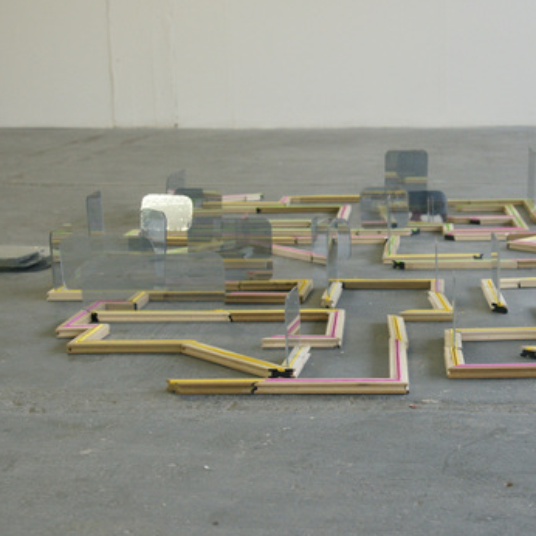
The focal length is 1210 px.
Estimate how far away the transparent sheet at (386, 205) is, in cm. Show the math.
Edge pixels: (359, 208), (408, 208)
True size: about 37.2 cm
Apparent size = 408 - 359 = 49 px
Distance from the camera = focal length * true size / apparent size = 1210 * 37.2 / 49 = 918.6 cm
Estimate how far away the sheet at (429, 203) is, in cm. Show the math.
Edge pixels: (408, 205), (447, 205)
True size: about 30.0 cm
Apparent size = 447 - 408 = 39 px
Distance from the camera = focal length * true size / apparent size = 1210 * 30.0 / 39 = 930.8 cm
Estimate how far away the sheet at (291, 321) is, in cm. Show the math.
Edge pixels: (289, 291), (288, 355)
True size: about 28.5 cm
Apparent size = sqrt((289 - 288)^2 + (355 - 291)^2) = 64 px
Distance from the camera = focal length * true size / apparent size = 1210 * 28.5 / 64 = 538.8 cm
